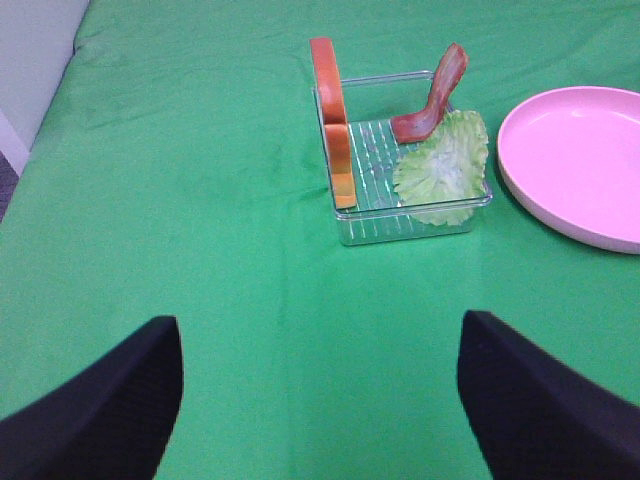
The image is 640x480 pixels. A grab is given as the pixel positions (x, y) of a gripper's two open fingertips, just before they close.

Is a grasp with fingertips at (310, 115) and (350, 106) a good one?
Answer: Yes

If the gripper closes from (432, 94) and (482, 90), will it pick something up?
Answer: No

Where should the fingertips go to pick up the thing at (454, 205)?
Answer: [[398, 141], [490, 147]]

